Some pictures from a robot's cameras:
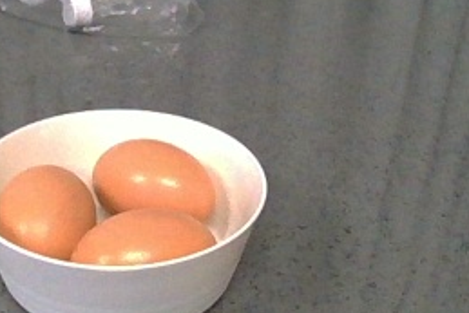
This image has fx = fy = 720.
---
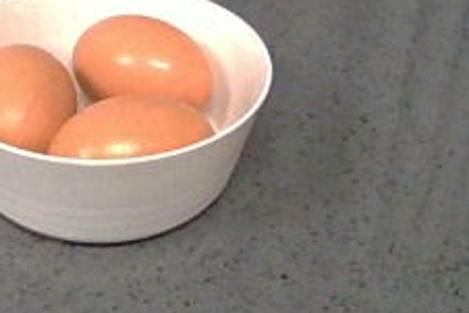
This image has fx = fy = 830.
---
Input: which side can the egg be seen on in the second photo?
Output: left
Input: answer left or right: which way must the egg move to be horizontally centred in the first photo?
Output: right
